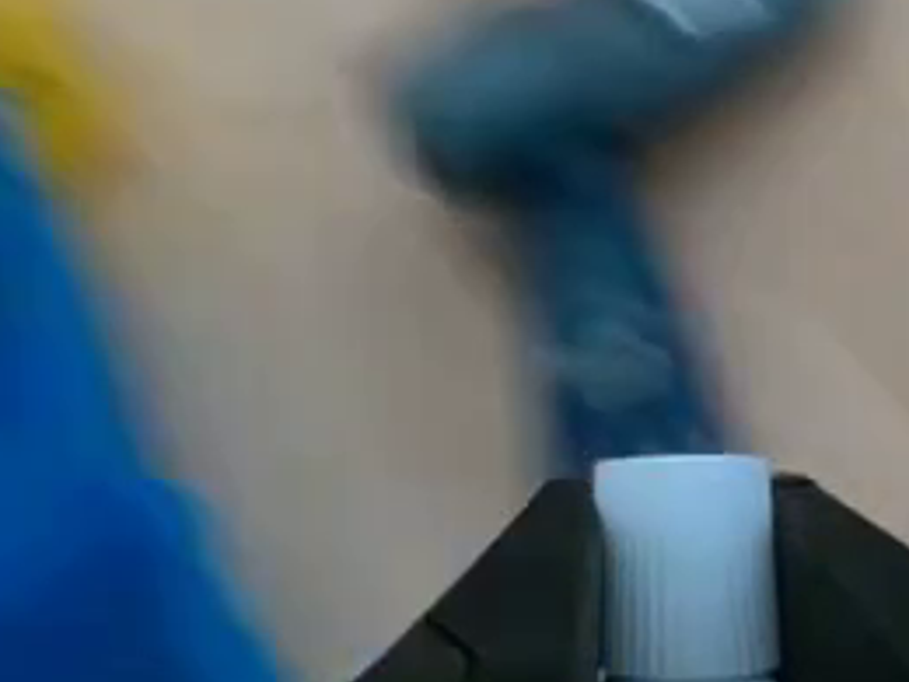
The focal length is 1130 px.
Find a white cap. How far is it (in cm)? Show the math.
Pixel: (683, 505)
Edge pixels: (681, 455), (691, 679)
Apparent size = sqrt((691 - 681)^2 + (679 - 455)^2) = 224 px
Actual size: about 1.8 cm
Distance from the camera = focal length * actual size / apparent size = 1130 * 1.8 / 224 = 9.1 cm
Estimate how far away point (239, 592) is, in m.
0.237
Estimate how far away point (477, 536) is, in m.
0.231
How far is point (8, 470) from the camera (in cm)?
26.2
